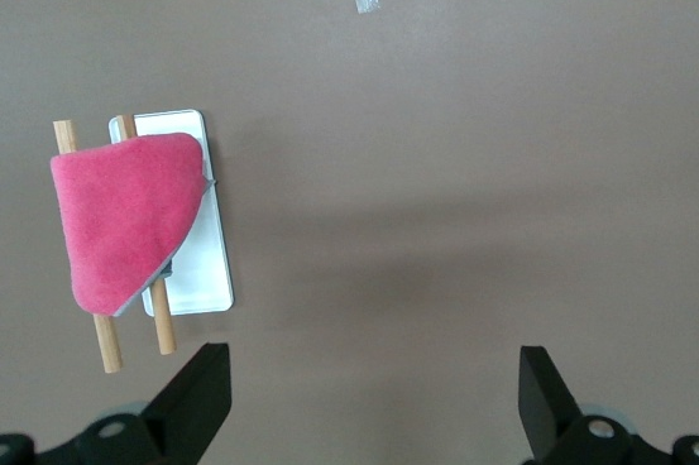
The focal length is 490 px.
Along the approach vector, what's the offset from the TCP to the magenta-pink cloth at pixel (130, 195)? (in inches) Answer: 11.7
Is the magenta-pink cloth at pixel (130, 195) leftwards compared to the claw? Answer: Yes
